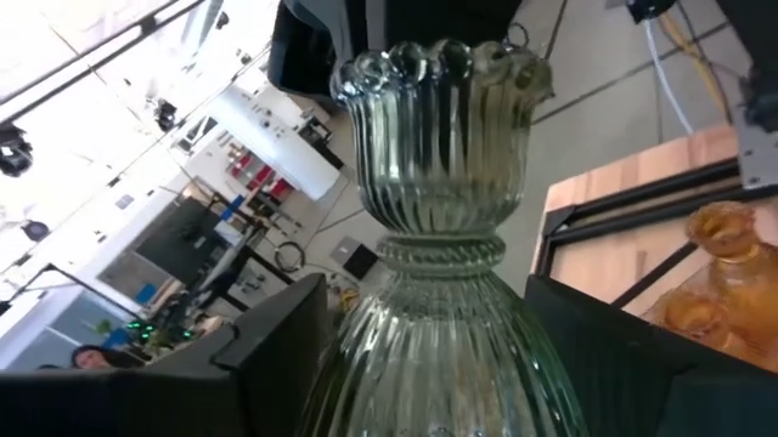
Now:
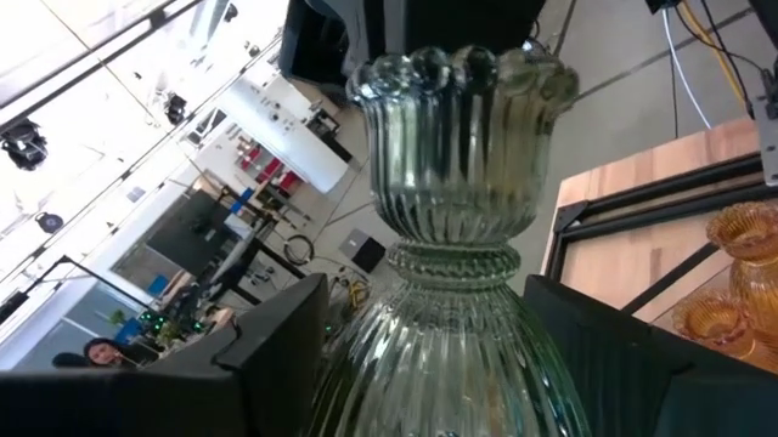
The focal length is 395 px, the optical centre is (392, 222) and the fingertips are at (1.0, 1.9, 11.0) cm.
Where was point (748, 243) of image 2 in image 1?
[723, 240]
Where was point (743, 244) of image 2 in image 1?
[719, 241]
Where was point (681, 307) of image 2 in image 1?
[662, 302]
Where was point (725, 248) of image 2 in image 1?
[703, 246]
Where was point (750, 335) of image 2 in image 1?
[726, 328]
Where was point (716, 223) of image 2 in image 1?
[694, 222]
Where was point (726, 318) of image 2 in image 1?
[704, 313]
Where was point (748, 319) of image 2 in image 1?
[724, 313]
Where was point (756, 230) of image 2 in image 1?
[731, 227]
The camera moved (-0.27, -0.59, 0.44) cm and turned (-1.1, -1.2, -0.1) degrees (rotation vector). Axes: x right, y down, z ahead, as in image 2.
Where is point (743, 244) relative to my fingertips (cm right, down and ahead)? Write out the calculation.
Match in image 1: (719, 241)
Lens distortion: small
Without the rotation = (719, 241) rotated by (1.1, 1.2, 0.1) degrees = (733, 234)
Shift in x = 733 - 743 = -10 px
Pixels from centre = 733 - 392 = 341 px
Depth = (focal length * move right - pixels from centre * move ahead) / shift = (395 * (-0.27) - 341 * 0.44) / (-10) = (-106.65 - 150.04) / (-10) = -256.69 / (-10) = 25.7 cm
Right of the camera ~ 23.2 cm
Down from the camera ~ 1.5 cm
From the fingertips = (right, down, depth) - fingertips = (23.2, 1.5, 25.7) - (1.0, 1.9, 11.0) = (22.2, -0.4, 14.7) cm
If I closed now, would that point be between the fingertips? no
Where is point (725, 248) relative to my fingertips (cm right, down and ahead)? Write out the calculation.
Match in image 1: (703, 246)
Lens distortion: small
Without the rotation = (703, 246) rotated by (1.1, 1.2, 0.1) degrees = (716, 239)
Shift in x = 716 - 725 = -9 px, too small to triangulate
Depth ~ 26.4 cm
Right of the camera ~ 22.6 cm
Down from the camera ~ 1.8 cm
From the fingertips = (right, down, depth) - fingertips = (22.6, 1.8, 26.4) - (1.0, 1.9, 11.0) = (21.6, -0.1, 15.4) cm
If I closed now, would that point be between the fingertips? no
